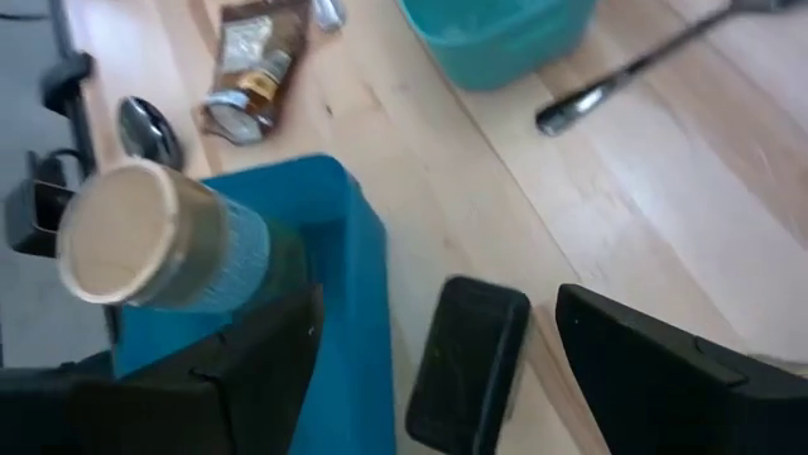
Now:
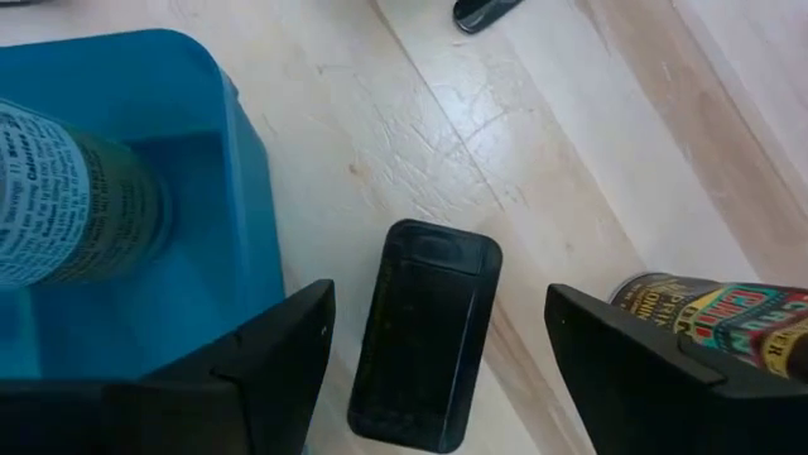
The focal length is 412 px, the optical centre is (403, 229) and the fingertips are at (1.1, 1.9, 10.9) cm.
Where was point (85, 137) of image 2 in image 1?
[271, 221]
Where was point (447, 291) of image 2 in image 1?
[483, 329]
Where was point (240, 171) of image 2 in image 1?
[355, 242]
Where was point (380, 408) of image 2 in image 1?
[427, 418]
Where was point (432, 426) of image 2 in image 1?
[467, 438]
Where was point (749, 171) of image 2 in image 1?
out of view
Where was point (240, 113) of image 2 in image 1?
[362, 202]
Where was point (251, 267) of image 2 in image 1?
[356, 307]
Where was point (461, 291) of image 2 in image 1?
[490, 328]
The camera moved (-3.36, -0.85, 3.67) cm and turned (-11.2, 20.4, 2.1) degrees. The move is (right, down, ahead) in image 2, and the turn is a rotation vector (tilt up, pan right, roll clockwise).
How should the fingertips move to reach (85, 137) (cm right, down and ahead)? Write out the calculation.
In image 1: (271, 221)
Lens distortion: small, but the shift is too small to rely on once the turn is undone
Estimated depth ≈ 13.4 cm
Right of the camera ≈ -10.5 cm
Down from the camera ≈ -3.0 cm
Offset = (right, down, depth) - fingertips = (-10.5, -3.0, 13.4) - (1.1, 1.9, 10.9) = (-11.6, -4.9, 2.5) cm
Would the fingertips close on that exact spot? no
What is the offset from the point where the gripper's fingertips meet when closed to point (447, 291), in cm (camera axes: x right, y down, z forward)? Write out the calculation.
In image 1: (483, 329)
Lens distortion: small
With the camera's turn undone = (483, 329) rotated by (11.2, -20.4, -2.1) degrees = (336, 245)
Parallax in x = 336 - 447 = -111 px
Pixels from centre = 336 - 403 = -67 px
Depth = (focal length · move right - pixels from centre · move ahead) / parallax = (412 · (-3.36) - (-67) · 3.67) / (-111) = (-1384.32 - (-245.89)) / (-111) = -1138.43 / (-111) = 10.3 cm
Right of the camera = (x - centre x) · depth / focal length = (447 - 403) · 10.3 / 412 = 1.1 cm
Down from the camera = (y - centre y) · depth / focal length = (291 - 229) · 10.3 / 412 = 1.6 cm
Offset = (right, down, depth) - fingertips = (1.1, 1.6, 10.3) - (1.1, 1.9, 10.9) = (0.0, -0.3, -0.6) cm
Would the fingertips close on that exact spot? yes
